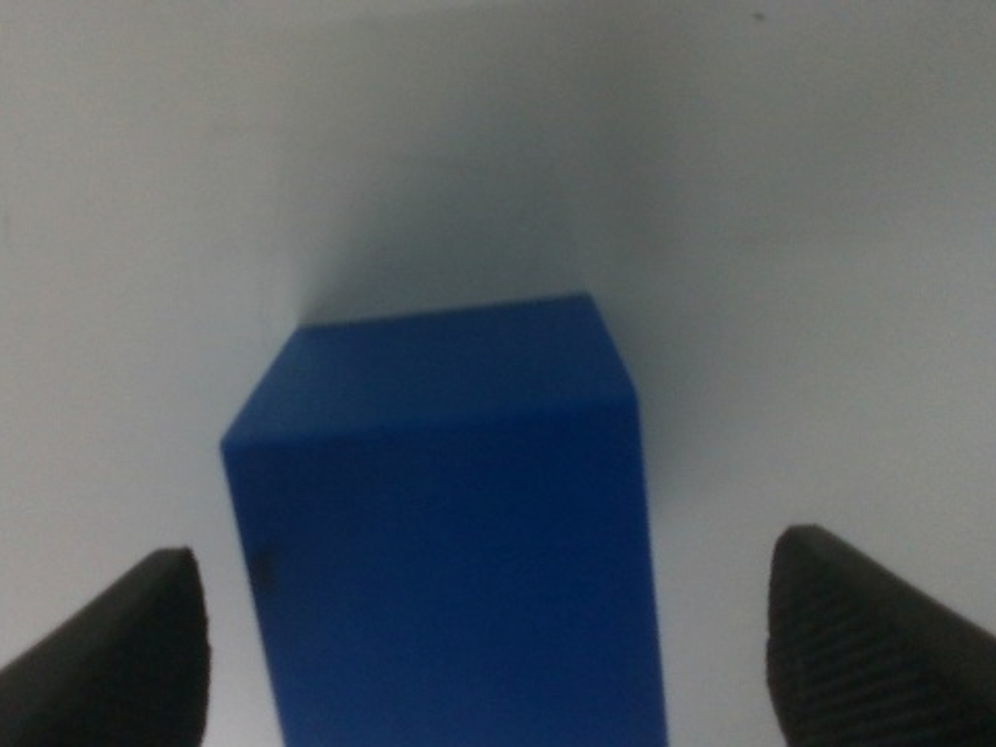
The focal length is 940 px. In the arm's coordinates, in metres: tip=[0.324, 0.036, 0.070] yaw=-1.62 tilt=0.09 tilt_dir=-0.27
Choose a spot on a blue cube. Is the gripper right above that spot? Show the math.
Blue cube: pixel (447, 517)
Where the gripper would land: (491, 598)
Offset right in the picture ≈ -0.006 m
Offset up in the picture ≈ 0.012 m
Picture right, in the arm's axes = (cos(yaw), sin(yaw)) = (cos(-1.62), sin(-1.62)) = (-0.049, -0.999)
Picture up, in the arm's axes = (-sin(yaw), cos(yaw)) = (0.999, -0.049)
Move = offset right * picture right + offset up * picture up = -0.006 * (-0.049, -0.999) + 0.012 * (0.999, -0.049) = (0.012, 0.005) m
Goal = tip + move = (0.324, 0.036) + (0.012, 0.005) = (0.336, 0.041) m
Distance to move = sqrt(0.012^2 + 0.005^2) = 0.013 m
Lined up (within 0.02 m)? 0.013 < 0.02, so yes
